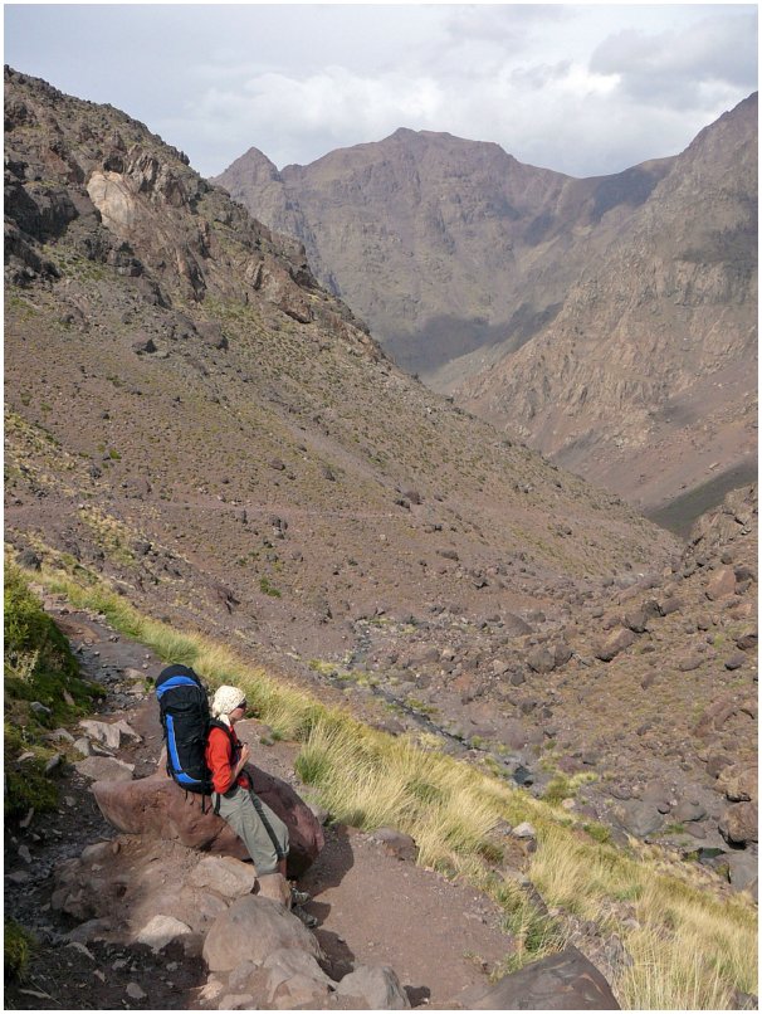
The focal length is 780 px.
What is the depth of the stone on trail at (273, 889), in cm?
536.7
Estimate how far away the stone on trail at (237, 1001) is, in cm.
441.8
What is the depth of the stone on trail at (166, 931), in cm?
494.1
